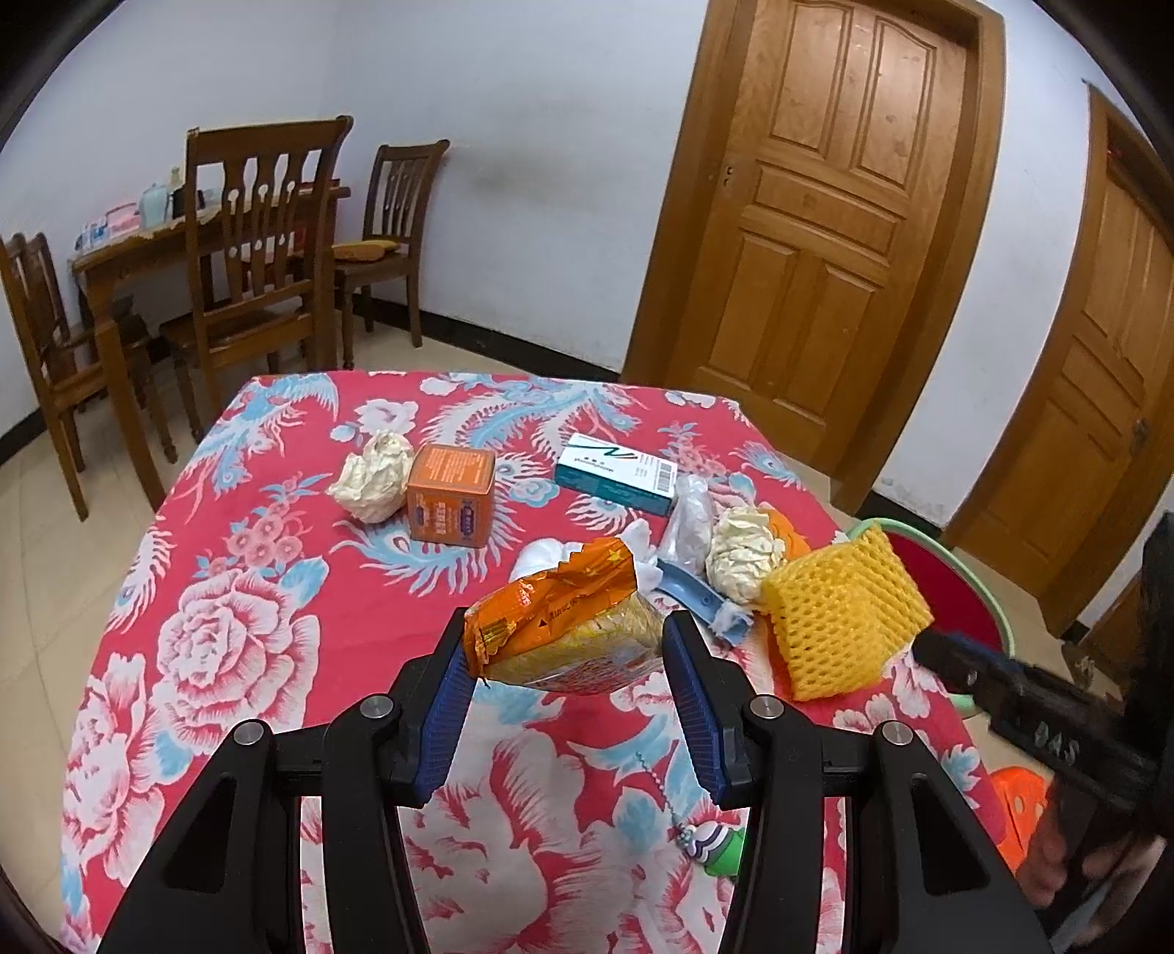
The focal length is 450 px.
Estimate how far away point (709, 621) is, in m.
0.256
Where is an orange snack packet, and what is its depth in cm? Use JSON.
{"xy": [558, 624], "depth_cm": 10.0}
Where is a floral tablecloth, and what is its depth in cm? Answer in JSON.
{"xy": [243, 646], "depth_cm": 18.6}
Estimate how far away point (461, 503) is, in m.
0.254
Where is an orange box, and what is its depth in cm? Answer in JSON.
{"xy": [450, 496], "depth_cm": 25.1}
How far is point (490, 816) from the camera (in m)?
0.158
